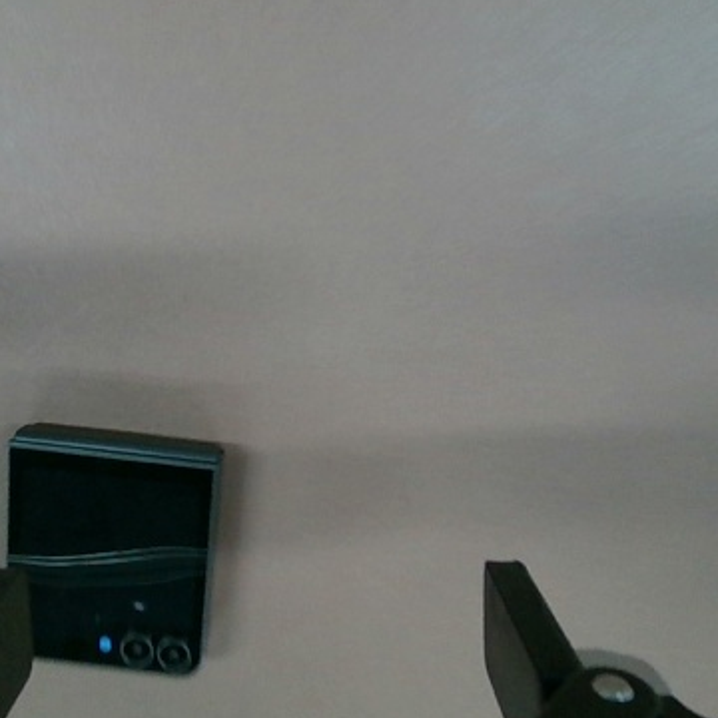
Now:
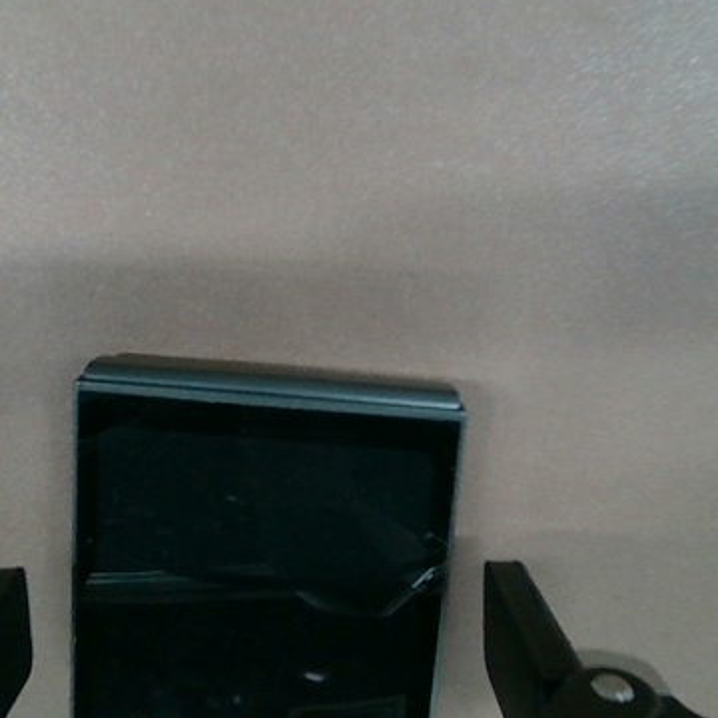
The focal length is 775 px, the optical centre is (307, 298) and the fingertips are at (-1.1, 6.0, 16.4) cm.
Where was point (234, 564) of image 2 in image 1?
[94, 544]
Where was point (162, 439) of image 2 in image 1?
[55, 473]
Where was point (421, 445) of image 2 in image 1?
[194, 482]
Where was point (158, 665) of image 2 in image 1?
[53, 599]
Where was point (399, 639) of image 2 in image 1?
[181, 584]
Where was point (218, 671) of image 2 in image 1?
[87, 603]
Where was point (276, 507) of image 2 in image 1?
[117, 513]
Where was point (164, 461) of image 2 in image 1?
[56, 486]
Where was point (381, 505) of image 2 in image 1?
[174, 513]
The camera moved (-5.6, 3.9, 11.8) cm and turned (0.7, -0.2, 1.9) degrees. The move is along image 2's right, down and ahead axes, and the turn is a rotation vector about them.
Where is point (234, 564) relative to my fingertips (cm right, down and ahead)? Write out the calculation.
Same point in image 1: (94, 544)
Lens distortion: small
With the camera's turn undone = (94, 544) rotated by (-0.7, 0.2, -1.9) degrees = (105, 561)
Disparity in x = 105 - 234 = -129 px
Pixels from centre = 105 - 307 = -202 px
Depth = (focal length * move right - pixels from centre * move ahead) / disparity = (775 * (-5.6) - (-202) * 11.8) / (-129) = (-4340 - (-2383.6)) / (-129) = -1956.4 / (-129) = 15.2 cm
Right of the camera = (x - centre x) * depth / focal length = (234 - 307) * 15.2 / 775 = -1.4 cm
Down from the camera = (y - centre y) * depth / focal length = (564 - 298) * 15.2 / 775 = 5.2 cm
Offset = (right, down, depth) - fingertips = (-1.4, 5.2, 15.2) - (-1.1, 6.0, 16.4) = (-0.3, -0.8, -1.2) cm
Would closing now pinch that exact spot? yes
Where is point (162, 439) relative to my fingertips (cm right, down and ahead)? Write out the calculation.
Same point in image 1: (55, 473)
Lens distortion: small
With the camera's turn undone = (55, 473) rotated by (-0.7, 0.2, -1.9) degrees = (63, 491)
Disparity in x = 63 - 162 = -99 px
Pixels from centre = 63 - 307 = -244 px
Depth = (focal length * move right - pixels from centre * move ahead) / disparity = (775 * (-5.6) - (-244) * 11.8) / (-99) = (-4340 - (-2879.2)) / (-99) = -1460.8 / (-99) = 14.8 cm
Right of the camera = (x - centre x) * depth / focal length = (162 - 307) * 14.8 / 775 = -2.8 cm
Down from the camera = (y - centre y) * depth / focal length = (439 - 298) * 14.8 / 775 = 2.7 cm
Offset = (right, down, depth) - fingertips = (-2.8, 2.7, 14.8) - (-1.1, 6.0, 16.4) = (-1.7, -3.3, -1.6) cm
Would closing now pinch that exact spot? no
